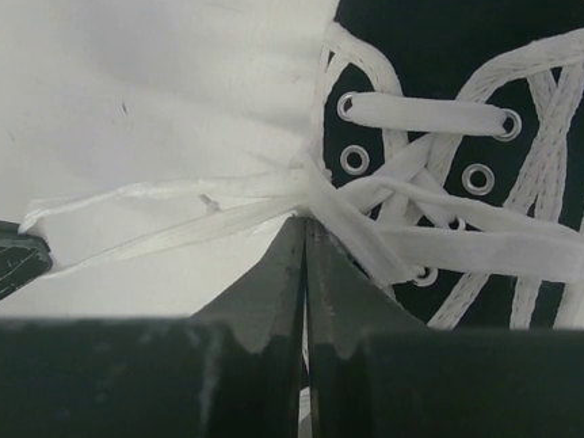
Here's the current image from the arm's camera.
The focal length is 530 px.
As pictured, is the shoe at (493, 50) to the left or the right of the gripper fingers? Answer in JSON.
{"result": "right"}

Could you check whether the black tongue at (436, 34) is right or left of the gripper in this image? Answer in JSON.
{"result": "right"}

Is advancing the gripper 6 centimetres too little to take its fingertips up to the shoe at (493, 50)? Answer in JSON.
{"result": false}

